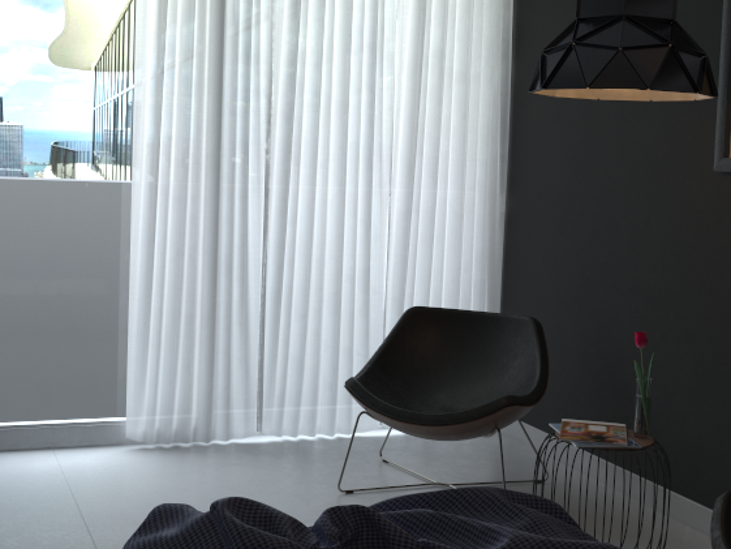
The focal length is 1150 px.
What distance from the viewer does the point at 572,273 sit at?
202 inches

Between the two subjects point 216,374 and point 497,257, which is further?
point 497,257

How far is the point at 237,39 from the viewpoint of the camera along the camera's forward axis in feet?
16.8

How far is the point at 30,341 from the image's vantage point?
506cm

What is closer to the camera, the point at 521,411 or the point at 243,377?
the point at 521,411

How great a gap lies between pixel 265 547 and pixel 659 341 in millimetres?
2784

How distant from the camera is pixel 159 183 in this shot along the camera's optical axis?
510cm

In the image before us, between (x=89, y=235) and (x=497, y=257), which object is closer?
(x=89, y=235)

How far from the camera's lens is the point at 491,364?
4929 mm

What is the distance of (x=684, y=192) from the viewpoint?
437cm

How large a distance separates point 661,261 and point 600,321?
0.50m

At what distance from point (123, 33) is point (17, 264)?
1111 mm

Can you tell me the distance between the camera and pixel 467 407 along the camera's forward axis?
479cm

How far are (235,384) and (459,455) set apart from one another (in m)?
1.08

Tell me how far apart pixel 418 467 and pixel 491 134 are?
65.3 inches

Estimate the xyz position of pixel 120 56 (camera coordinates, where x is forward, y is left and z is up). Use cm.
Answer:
(507, 108, 96)

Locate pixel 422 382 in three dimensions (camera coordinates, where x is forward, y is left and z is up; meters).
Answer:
(4.93, -0.25, -0.46)

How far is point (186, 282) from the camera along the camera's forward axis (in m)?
5.18

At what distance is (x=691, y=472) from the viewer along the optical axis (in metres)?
4.34

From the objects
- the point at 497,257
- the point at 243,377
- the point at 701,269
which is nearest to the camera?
the point at 701,269

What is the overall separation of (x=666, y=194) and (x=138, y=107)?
2.26 metres

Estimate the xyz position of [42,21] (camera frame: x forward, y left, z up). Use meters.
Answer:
(4.93, 1.39, 1.09)

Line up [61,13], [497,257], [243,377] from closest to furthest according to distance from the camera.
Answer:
[61,13] → [243,377] → [497,257]
